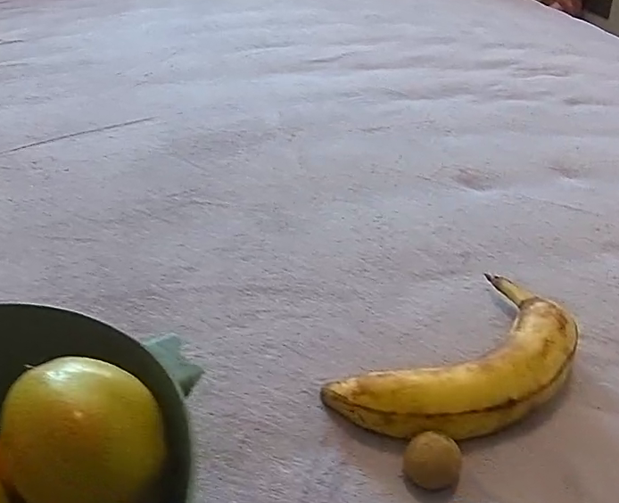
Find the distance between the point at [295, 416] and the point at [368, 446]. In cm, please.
4.1 cm or so.
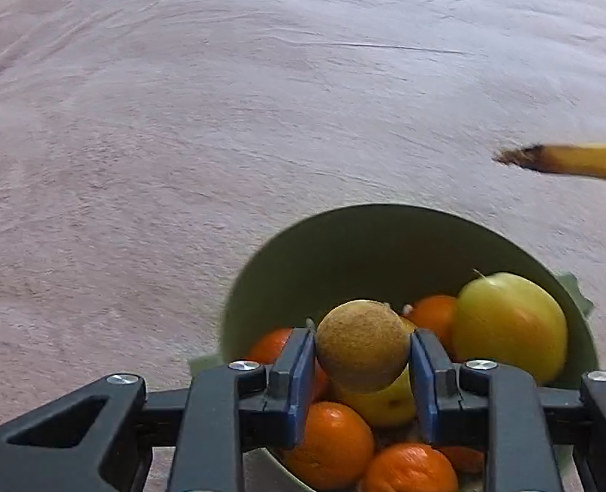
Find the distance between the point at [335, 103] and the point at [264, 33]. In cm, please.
17.7 cm or so.
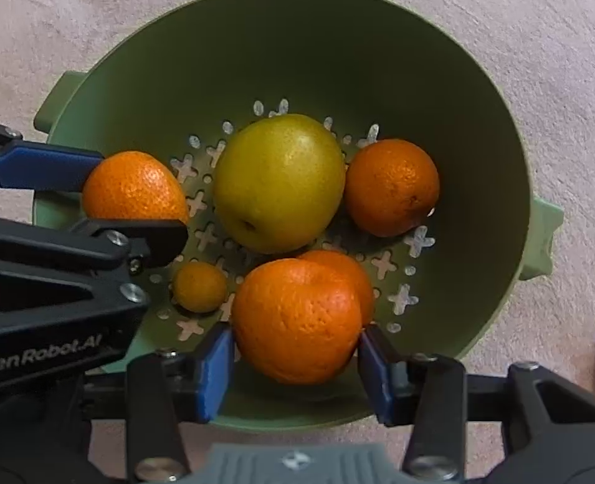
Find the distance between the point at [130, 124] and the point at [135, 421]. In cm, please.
18.7 cm or so.
